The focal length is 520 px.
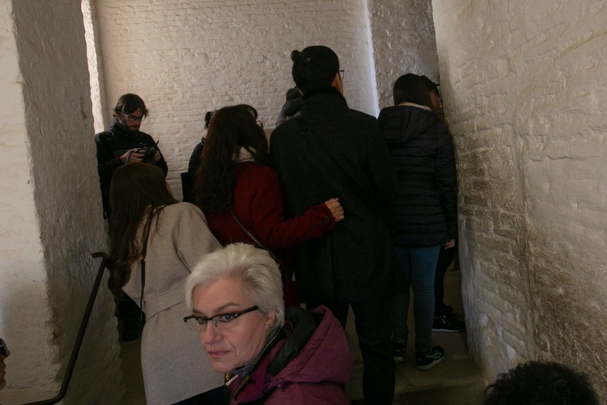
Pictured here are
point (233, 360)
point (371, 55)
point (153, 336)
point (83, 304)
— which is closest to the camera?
point (233, 360)

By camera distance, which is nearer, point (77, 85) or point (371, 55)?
point (77, 85)

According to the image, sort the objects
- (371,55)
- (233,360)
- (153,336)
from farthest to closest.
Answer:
(371,55) > (153,336) > (233,360)

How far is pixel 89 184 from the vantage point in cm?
313

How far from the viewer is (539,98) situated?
6.83 feet

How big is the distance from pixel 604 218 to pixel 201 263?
4.41ft

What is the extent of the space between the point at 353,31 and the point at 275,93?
50.9 inches

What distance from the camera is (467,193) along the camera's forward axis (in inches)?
123

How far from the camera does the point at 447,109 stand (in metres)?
3.31

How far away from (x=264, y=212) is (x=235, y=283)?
870 millimetres

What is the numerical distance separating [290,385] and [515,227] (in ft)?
5.23

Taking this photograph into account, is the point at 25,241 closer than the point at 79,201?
Yes

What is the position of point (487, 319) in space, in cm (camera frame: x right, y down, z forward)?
(109, 69, 305)

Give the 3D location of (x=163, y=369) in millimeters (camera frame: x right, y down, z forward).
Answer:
(-584, 703, 2244)

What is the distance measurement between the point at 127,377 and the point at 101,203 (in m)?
1.27

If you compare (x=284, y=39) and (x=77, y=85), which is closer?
(x=77, y=85)

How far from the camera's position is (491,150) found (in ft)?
8.84

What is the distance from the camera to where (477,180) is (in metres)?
2.94

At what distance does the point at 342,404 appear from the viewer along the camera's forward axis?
54.8 inches

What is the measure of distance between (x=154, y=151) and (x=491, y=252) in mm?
2668

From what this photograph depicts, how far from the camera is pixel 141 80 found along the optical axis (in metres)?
6.90

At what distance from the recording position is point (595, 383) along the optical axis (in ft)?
6.17

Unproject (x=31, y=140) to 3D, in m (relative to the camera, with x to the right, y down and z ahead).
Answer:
(-1.23, -0.28, 2.47)
